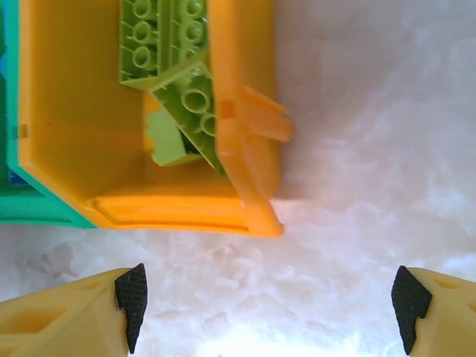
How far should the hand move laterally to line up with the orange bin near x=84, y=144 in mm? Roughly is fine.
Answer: Left: 103mm.
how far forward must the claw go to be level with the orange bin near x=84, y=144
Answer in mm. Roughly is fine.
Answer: 101mm.
